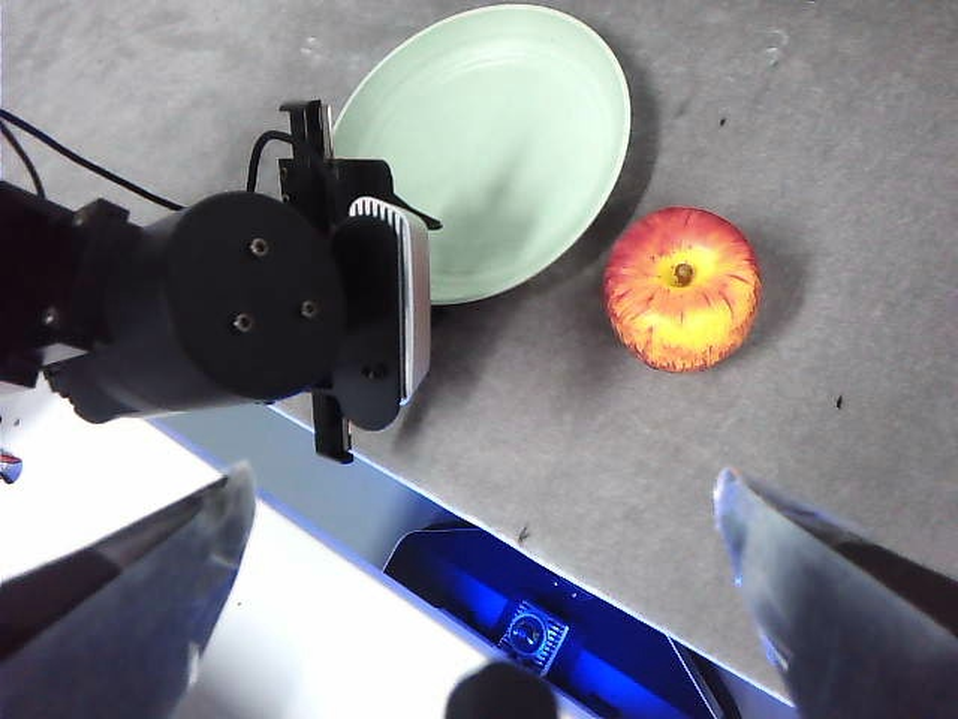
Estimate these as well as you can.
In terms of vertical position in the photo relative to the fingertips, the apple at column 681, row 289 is further up.
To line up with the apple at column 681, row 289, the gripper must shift right.
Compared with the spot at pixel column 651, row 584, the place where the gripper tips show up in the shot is higher.
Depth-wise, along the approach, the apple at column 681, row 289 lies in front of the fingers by 6.4 inches.
